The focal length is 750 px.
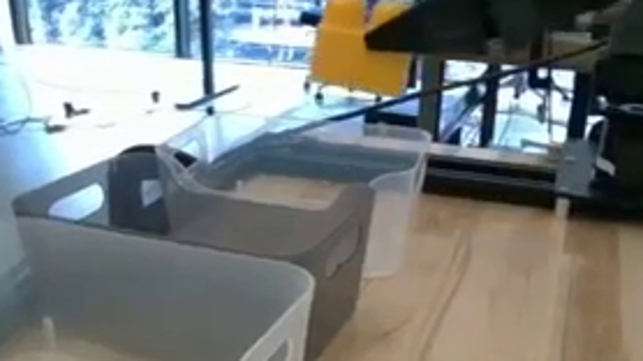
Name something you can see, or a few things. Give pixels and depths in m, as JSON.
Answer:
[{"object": "table", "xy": [558, 320], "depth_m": 0.496}]

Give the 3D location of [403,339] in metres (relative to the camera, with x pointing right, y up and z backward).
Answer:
(0.052, -0.101, -0.467)

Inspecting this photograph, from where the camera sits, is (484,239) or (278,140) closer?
(484,239)

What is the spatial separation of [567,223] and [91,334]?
1.423ft

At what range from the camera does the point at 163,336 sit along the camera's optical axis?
0.420 metres

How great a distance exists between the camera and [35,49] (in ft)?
17.300

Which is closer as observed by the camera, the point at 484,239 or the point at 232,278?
the point at 232,278

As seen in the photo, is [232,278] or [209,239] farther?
[209,239]

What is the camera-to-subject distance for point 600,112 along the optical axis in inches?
27.61

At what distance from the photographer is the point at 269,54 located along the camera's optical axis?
4879mm

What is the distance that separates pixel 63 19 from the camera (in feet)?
17.133

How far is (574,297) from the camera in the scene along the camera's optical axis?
528 millimetres

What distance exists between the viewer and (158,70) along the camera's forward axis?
501.4 cm

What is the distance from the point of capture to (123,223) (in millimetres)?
556

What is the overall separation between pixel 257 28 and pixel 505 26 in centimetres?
454.6

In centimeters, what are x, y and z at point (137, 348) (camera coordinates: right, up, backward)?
(-10.8, -9.9, -43.2)

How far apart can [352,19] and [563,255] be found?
260 mm

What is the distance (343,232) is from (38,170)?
353.9 cm
